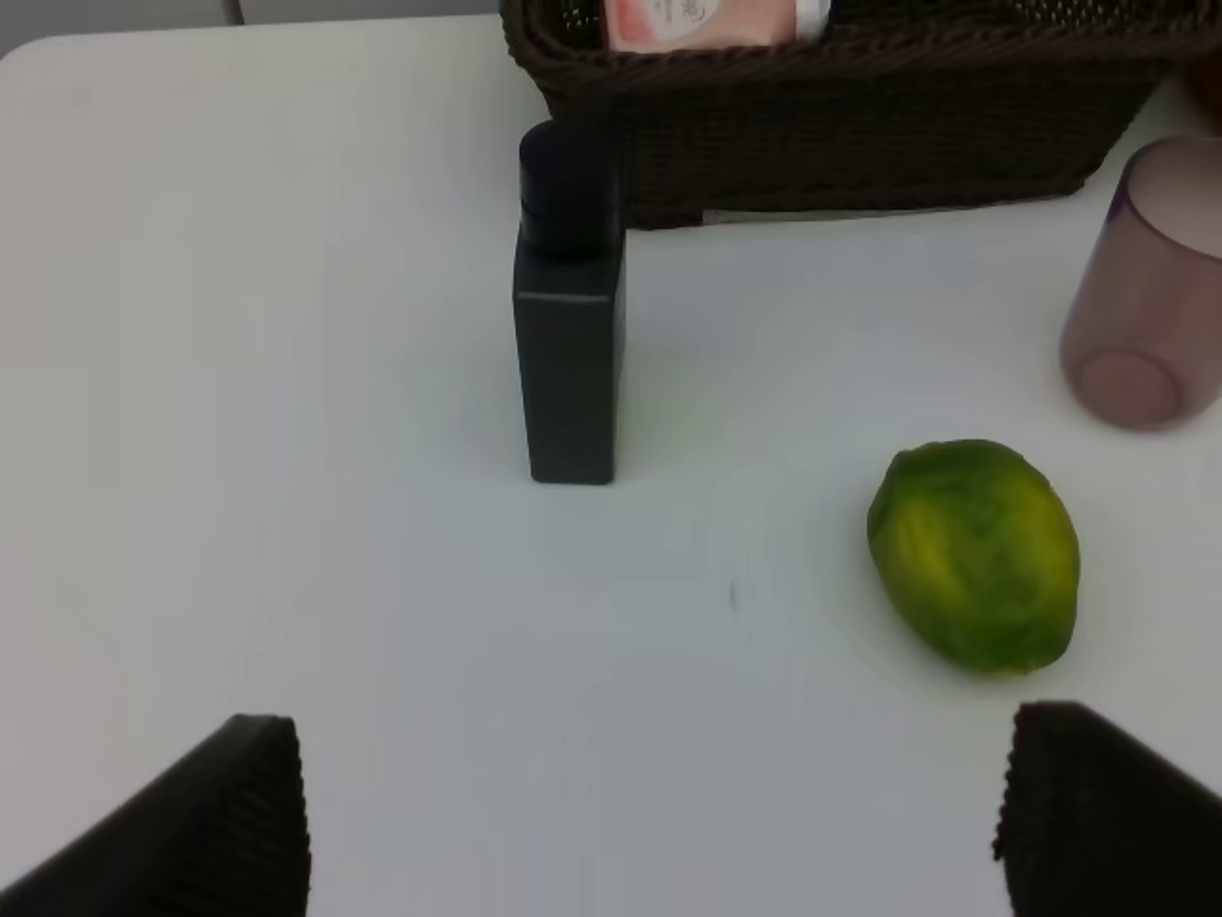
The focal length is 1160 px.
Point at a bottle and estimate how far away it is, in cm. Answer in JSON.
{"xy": [568, 325], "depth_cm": 37.2}
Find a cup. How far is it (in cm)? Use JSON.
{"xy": [1146, 287], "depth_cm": 41.7}
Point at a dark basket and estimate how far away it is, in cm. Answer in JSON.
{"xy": [860, 134], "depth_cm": 50.2}
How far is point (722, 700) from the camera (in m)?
0.399
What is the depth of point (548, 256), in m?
0.366
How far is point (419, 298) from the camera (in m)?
0.525
